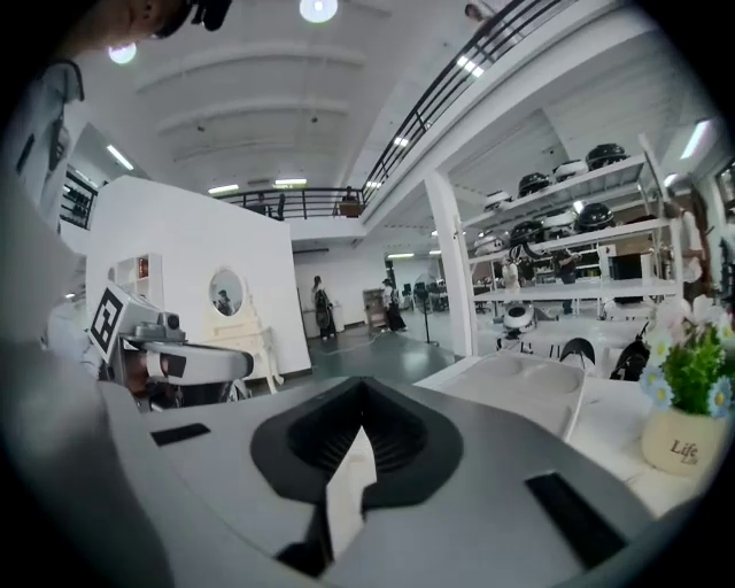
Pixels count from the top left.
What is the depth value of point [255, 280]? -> 2.02 m
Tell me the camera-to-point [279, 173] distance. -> 5.87 m
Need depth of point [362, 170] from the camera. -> 6.58 m
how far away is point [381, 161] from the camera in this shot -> 3.16 m
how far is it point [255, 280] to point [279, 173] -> 6.42 m
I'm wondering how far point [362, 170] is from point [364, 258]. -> 4.34 m
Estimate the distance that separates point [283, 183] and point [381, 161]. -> 5.02 m
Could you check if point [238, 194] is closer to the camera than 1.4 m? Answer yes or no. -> no
